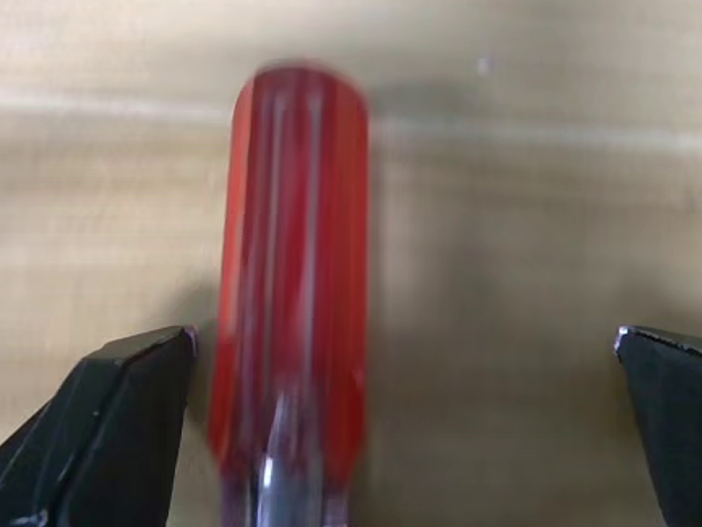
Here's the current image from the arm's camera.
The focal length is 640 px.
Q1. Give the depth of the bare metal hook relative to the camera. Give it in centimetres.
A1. not in this picture

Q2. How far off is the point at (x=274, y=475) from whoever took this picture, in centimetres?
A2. about 8.3 centimeters

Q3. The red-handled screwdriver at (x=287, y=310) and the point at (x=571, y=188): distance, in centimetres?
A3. about 5.9 centimeters

